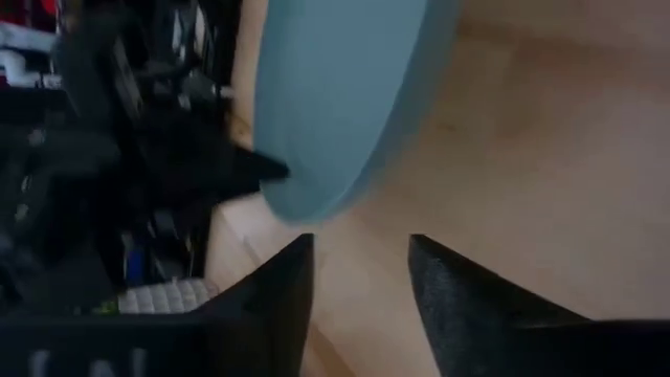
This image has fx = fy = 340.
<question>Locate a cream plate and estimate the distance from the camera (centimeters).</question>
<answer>No cream plate in view, so I can't say.</answer>
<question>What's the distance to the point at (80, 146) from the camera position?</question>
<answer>approximately 18.4 cm</answer>
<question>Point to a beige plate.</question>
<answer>I don't see the beige plate anywhere in the frame.</answer>
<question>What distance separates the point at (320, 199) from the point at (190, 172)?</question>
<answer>approximately 8.4 cm</answer>
